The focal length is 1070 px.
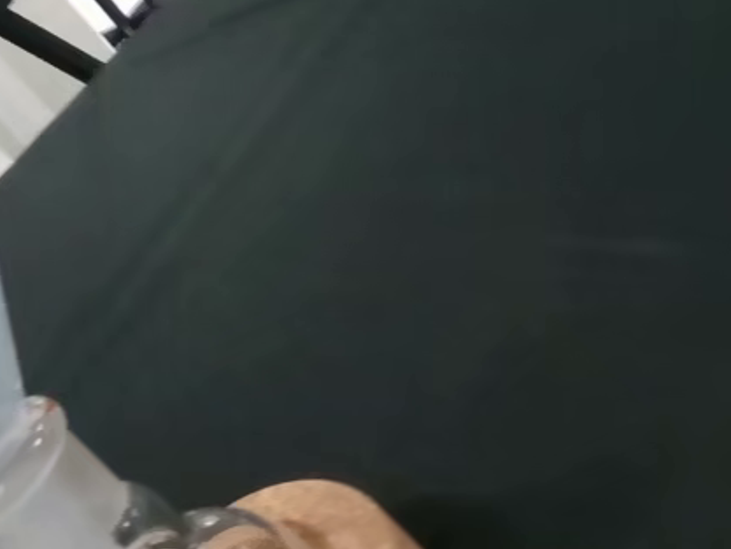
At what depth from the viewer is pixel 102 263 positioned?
46.7 centimetres

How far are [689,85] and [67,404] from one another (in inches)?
9.40

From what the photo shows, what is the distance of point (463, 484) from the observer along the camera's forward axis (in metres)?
0.245

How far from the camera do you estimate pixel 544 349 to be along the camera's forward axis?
0.861 ft

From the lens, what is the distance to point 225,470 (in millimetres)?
304

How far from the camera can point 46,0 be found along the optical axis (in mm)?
2539

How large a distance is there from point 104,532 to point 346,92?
299 mm

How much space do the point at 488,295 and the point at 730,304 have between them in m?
0.073

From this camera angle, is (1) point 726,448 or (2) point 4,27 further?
(2) point 4,27

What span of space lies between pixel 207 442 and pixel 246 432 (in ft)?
0.049

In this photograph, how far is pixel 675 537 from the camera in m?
0.202

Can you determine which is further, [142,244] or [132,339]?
[142,244]

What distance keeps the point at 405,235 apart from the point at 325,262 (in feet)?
0.108

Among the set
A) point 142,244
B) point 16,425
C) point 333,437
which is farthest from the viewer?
point 142,244

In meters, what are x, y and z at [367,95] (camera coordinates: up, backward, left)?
(0.074, -0.440, -0.001)

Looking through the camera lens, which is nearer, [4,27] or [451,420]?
[451,420]

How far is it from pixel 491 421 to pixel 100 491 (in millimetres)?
103

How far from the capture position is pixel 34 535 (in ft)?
0.575

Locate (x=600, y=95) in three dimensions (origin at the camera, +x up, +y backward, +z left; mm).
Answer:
(57, -334, -74)

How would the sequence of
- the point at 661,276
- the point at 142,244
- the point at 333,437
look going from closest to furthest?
the point at 661,276 → the point at 333,437 → the point at 142,244

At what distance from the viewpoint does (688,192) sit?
0.899 feet

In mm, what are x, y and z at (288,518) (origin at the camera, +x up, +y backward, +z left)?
(-50, -222, 16)

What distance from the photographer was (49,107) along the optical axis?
2.581m
